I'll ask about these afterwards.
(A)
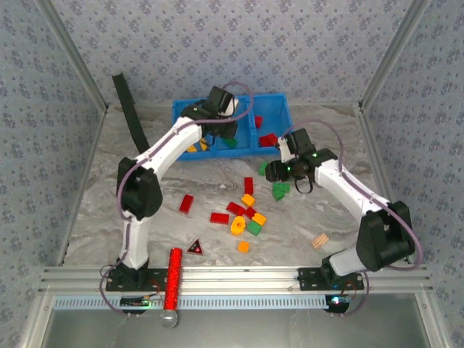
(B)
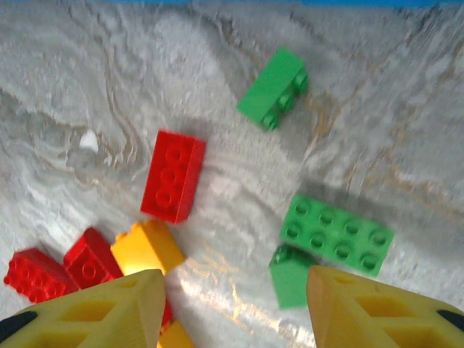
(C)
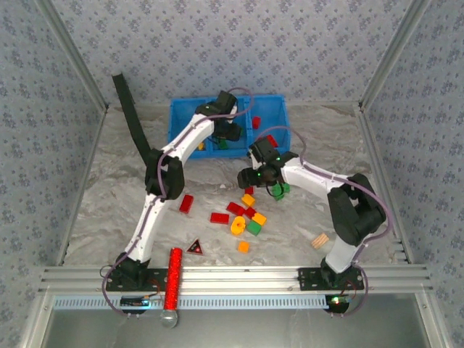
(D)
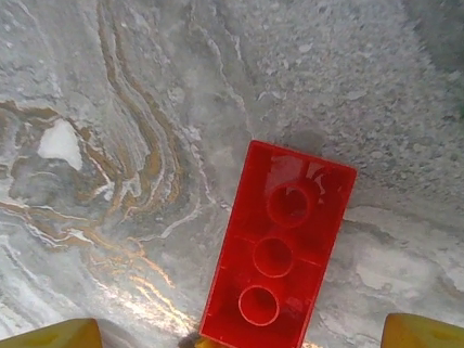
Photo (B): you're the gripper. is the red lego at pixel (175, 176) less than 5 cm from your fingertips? no
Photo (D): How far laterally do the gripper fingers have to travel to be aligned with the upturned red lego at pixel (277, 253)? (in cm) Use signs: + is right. 1.1
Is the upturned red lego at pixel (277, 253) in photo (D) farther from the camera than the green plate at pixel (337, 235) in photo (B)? no
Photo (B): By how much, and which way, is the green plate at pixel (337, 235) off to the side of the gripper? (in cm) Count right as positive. 6.4
